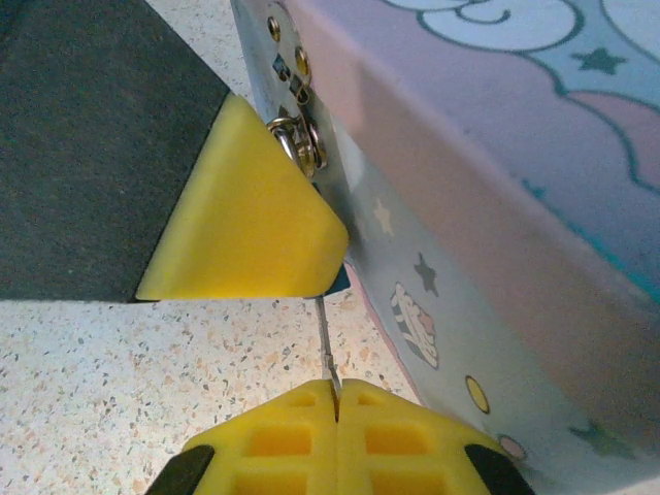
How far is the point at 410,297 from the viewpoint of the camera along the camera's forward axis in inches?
3.05

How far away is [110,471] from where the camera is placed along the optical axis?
154 mm

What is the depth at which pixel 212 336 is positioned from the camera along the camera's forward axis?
169mm

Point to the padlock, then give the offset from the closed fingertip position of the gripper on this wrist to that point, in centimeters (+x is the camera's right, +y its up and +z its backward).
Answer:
(341, 278), offset (0.1, 2.9, 0.4)

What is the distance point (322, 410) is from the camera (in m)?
0.07

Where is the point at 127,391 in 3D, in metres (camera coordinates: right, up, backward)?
(-0.086, -0.059, -0.170)

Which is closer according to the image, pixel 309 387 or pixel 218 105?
pixel 218 105

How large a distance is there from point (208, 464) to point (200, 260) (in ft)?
0.10

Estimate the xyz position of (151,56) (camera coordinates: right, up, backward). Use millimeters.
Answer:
(-26, 28, -58)

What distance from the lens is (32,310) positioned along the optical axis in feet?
0.69

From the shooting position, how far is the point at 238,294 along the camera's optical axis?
0.231 ft

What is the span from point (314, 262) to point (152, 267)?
0.099 feet

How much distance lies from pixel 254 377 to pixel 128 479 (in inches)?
2.37

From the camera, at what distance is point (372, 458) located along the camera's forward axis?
0.06 meters

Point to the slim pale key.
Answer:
[324,335]

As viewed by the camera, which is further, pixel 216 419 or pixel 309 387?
pixel 216 419

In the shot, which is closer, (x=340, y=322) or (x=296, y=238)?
(x=296, y=238)

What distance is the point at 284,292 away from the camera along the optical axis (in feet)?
0.25

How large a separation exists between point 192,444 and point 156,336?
0.13m
